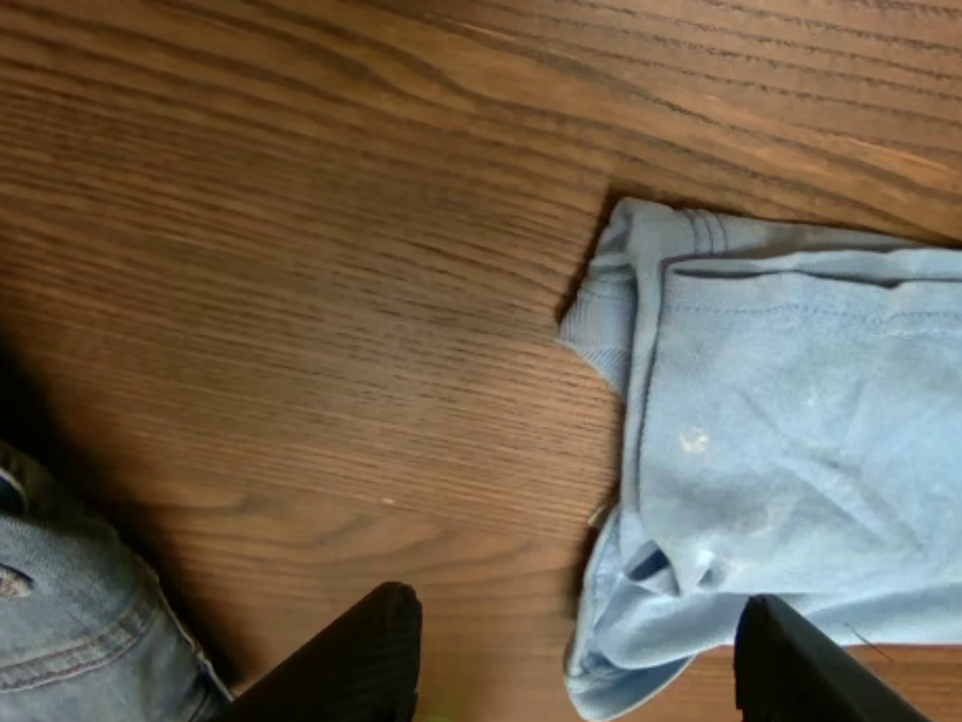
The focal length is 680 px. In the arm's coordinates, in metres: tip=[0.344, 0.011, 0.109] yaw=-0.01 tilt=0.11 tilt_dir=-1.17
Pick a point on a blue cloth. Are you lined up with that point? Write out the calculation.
Blue cloth: pixel (937, 430)
Where the gripper would land: (563, 280)
Error right in the image ≈ 0.126 m
Error up in the image ≈ -0.054 m
Image right, in the arm's axes = (cos(yaw), sin(yaw)) = (cos(-0.01), sin(-0.01)) = (1.000, -0.010)
Image up, in the arm's axes = (-sin(yaw), cos(yaw)) = (0.010, 1.000)
Move = error right × image right + error up × image up = 0.126 × (1.000, -0.010) + (-0.054) × (0.010, 1.000) = (0.125, -0.055) m
New position = tip + move = (0.344, 0.011) + (0.125, -0.055) = (0.469, -0.044) m
Distance to move = √(0.125² + (-0.055)²) = 0.137 m
Lined up (within 0.02 m)? 0.137 ≥ 0.02, so no
